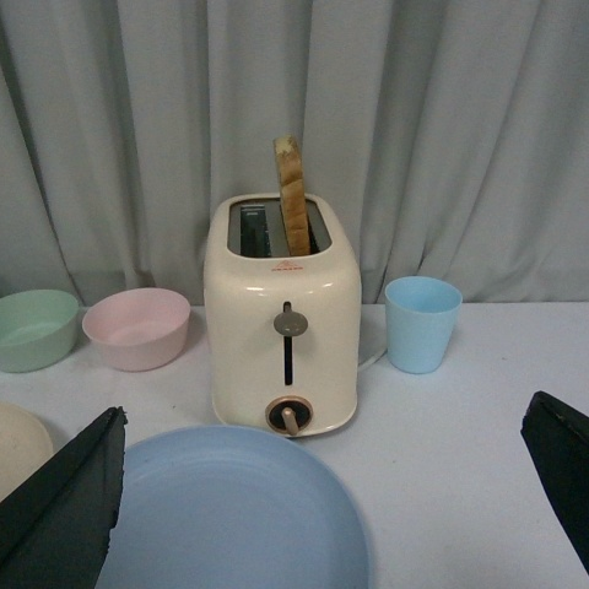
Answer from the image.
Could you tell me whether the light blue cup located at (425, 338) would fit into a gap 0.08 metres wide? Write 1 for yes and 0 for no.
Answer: 1
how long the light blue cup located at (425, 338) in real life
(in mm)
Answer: 103
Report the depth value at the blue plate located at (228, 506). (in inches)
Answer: 14.8
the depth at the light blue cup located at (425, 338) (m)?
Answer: 0.481
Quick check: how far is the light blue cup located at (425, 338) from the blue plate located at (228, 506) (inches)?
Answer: 9.7
